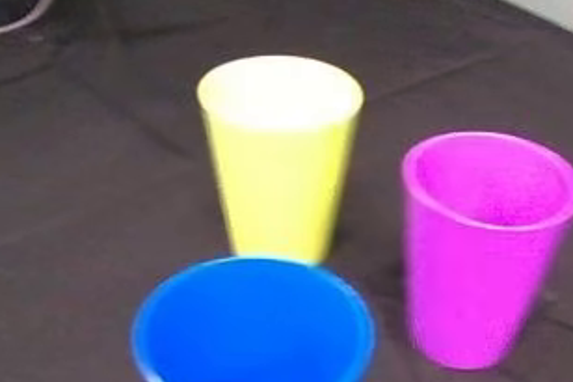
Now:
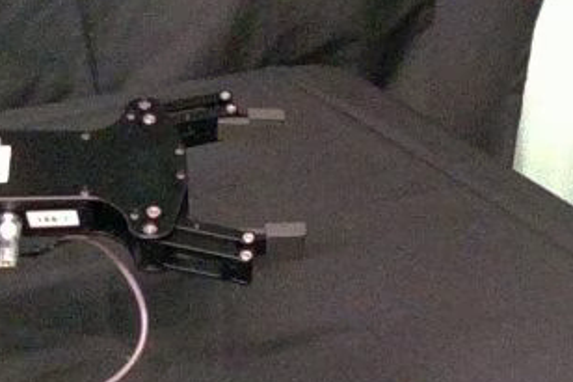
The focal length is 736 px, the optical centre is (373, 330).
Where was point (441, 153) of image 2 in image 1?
out of view
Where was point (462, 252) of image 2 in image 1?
out of view
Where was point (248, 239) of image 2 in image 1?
out of view
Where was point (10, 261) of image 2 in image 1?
out of view
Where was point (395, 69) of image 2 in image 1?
out of view
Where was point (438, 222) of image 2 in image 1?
out of view
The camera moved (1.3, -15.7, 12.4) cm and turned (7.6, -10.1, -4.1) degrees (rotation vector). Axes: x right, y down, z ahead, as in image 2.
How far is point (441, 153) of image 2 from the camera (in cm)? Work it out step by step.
In image 1: out of view, so can't triangulate
Depth ≈ 65.5 cm
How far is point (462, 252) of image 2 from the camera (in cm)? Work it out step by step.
In image 1: out of view, so can't triangulate
Depth ≈ 52.4 cm
